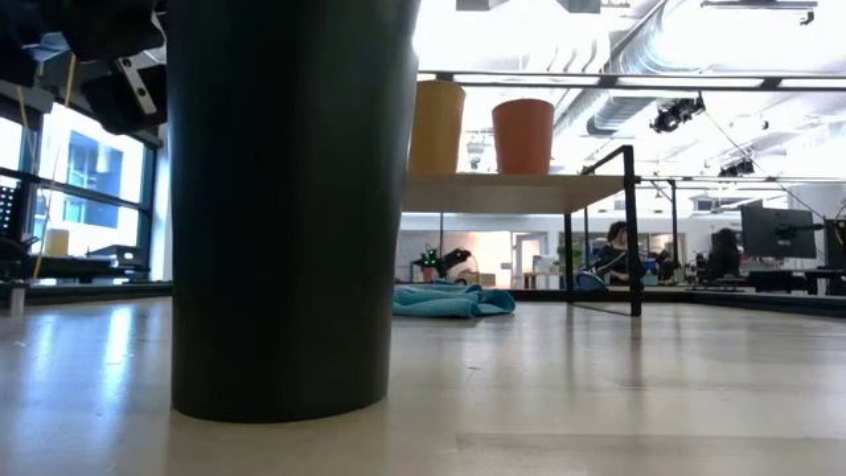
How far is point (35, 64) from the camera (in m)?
0.354
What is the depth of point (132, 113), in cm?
31.6
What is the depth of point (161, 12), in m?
0.334
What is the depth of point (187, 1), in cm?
34.4
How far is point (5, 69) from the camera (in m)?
0.339
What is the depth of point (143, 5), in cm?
26.9
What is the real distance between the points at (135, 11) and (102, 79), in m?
0.056
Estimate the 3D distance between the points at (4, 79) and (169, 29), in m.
0.134
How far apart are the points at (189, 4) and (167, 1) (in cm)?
1.5
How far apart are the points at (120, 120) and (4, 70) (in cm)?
13.9
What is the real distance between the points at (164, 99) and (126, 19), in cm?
6.2
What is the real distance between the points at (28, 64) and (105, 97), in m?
0.135
